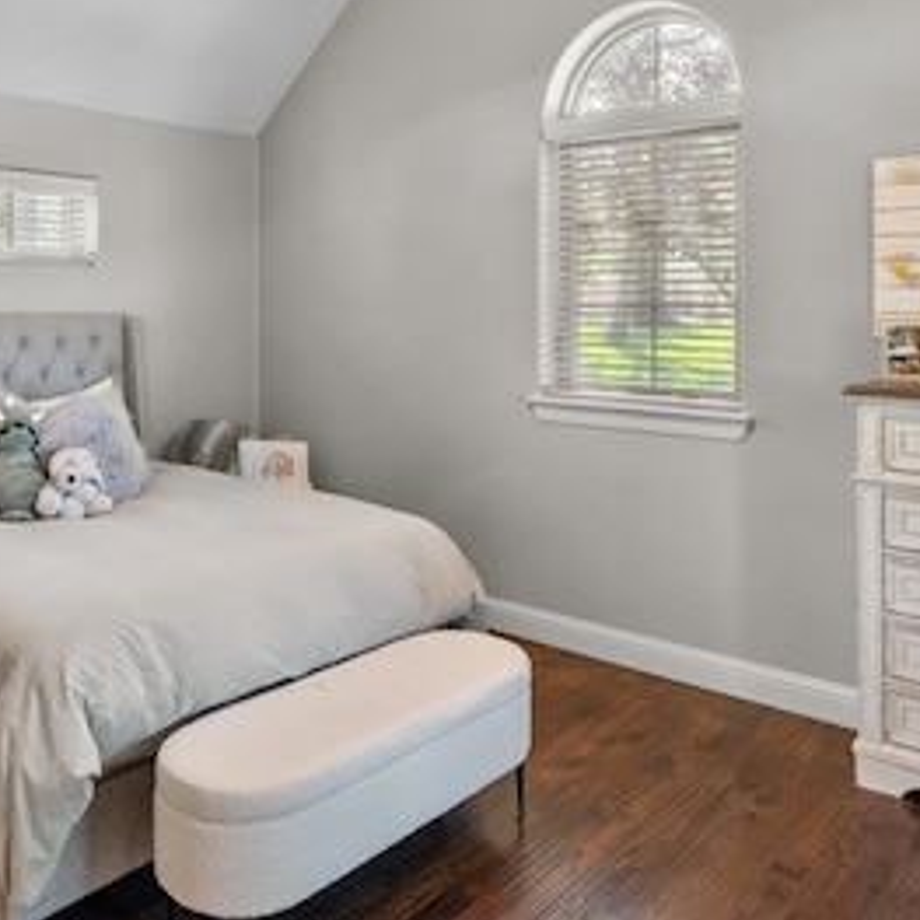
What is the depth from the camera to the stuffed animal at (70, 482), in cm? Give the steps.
Edges: (34, 503), (115, 503)
Physical size parallel to the image plane ~ 26.4 cm
Size in pixels = 115 - 34 = 81 px
Focal length ~ 960 px
Depth = focal length * physical size / size in pixels = 960 * 26.4 / 81 = 312.9 cm
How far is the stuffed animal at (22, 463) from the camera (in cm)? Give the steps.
Edges: (15, 408), (26, 519)
Physical size parallel to the image plane ~ 36.9 cm
Size in pixels = sqrt((26 - 15)**2 + (519 - 408)**2) = 112 px
Depth = focal length * physical size / size in pixels = 960 * 36.9 / 112 = 316.3 cm
